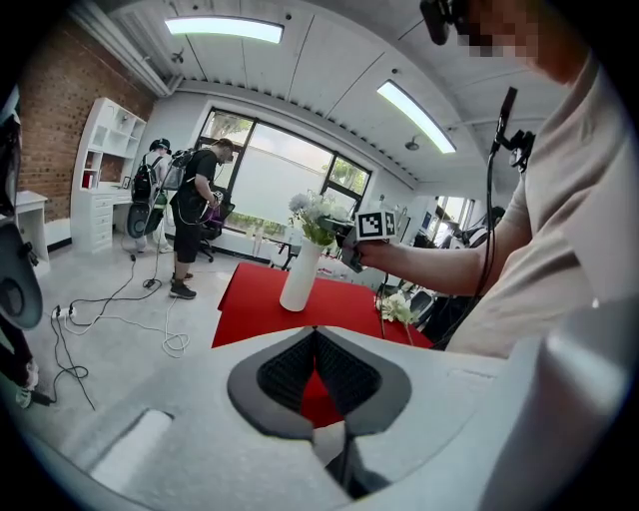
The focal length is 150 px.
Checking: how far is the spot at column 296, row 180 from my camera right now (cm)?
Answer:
It's 286.1 cm away.
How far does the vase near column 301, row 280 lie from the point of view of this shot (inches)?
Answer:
About 17.9 in.
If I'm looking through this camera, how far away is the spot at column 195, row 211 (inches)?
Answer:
Roughly 44.2 in from the viewpoint.
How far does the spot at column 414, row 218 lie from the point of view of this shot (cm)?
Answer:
Around 336.9 cm.
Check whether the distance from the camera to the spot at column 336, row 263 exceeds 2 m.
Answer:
Yes
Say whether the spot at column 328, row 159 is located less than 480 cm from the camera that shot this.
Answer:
Yes
